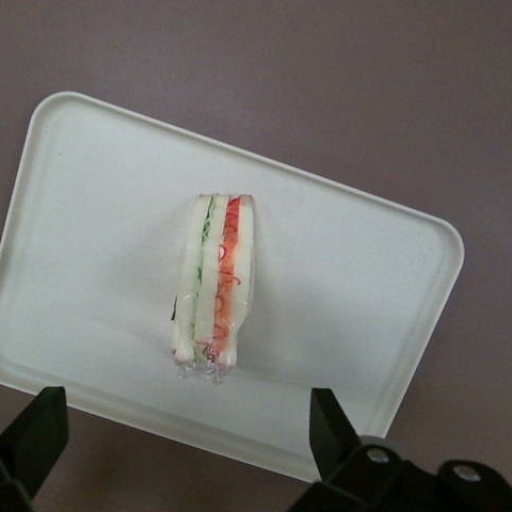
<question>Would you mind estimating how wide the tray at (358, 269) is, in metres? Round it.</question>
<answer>Around 0.27 m</answer>
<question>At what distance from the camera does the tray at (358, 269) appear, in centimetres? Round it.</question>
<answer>Around 36 cm</answer>
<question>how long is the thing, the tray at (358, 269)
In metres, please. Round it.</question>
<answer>Around 0.38 m</answer>
